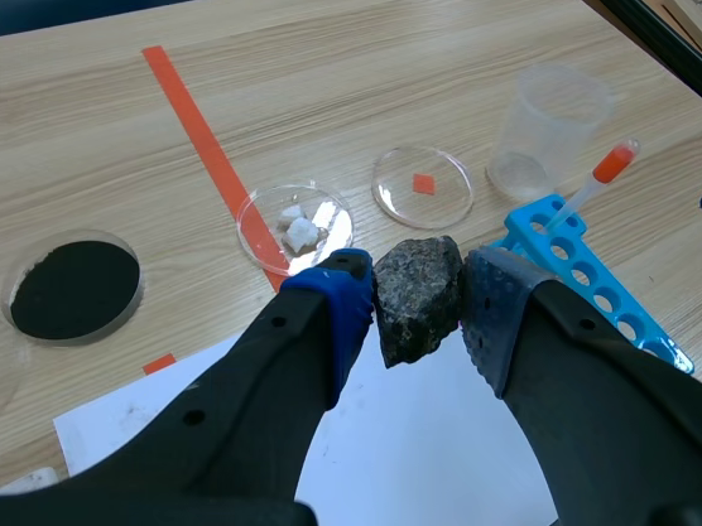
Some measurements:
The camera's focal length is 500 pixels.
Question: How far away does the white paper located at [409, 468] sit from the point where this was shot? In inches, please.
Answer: Roughly 12.3in.

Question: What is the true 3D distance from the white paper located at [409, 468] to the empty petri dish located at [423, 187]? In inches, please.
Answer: Roughly 9.5in.

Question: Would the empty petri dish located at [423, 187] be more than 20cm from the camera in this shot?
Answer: Yes.

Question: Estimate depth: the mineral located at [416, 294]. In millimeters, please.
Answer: Roughly 141mm.

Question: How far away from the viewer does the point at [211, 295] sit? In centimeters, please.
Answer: Roughly 36.6cm.

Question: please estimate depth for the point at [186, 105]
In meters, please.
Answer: Roughly 0.471m.

